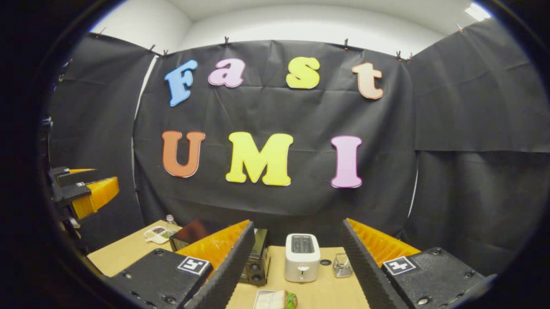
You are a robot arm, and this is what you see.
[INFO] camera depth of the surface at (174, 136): 97 centimetres
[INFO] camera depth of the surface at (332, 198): 84 centimetres
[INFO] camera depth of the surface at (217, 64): 96 centimetres
